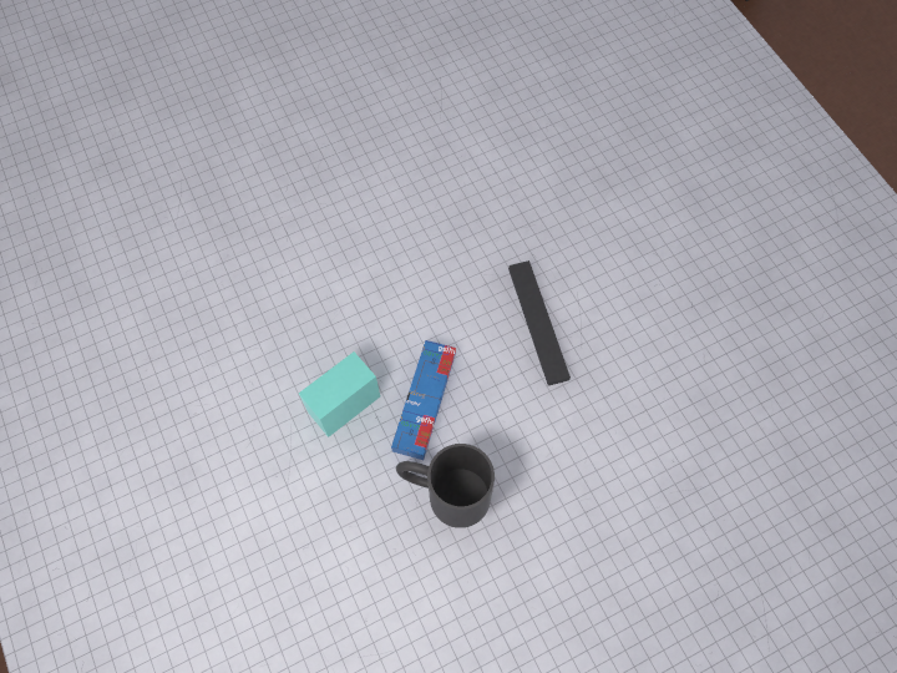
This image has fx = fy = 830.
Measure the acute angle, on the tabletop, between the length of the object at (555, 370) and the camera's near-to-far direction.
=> About 15 deg
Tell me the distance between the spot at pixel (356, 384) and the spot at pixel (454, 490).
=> About 15.7 cm
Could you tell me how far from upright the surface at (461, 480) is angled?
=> About 90 deg
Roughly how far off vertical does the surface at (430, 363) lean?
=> About 90 deg
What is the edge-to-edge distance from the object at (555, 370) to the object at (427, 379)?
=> About 9.2 cm
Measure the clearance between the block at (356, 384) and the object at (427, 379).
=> About 3.2 cm
